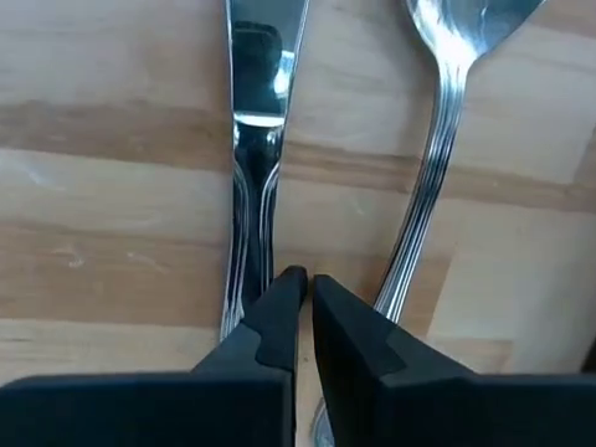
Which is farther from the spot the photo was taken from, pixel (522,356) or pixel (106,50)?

Pixel (522,356)

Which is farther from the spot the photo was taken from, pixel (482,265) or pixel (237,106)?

Pixel (482,265)

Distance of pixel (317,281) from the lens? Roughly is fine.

10 cm

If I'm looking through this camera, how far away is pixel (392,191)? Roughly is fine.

11 cm

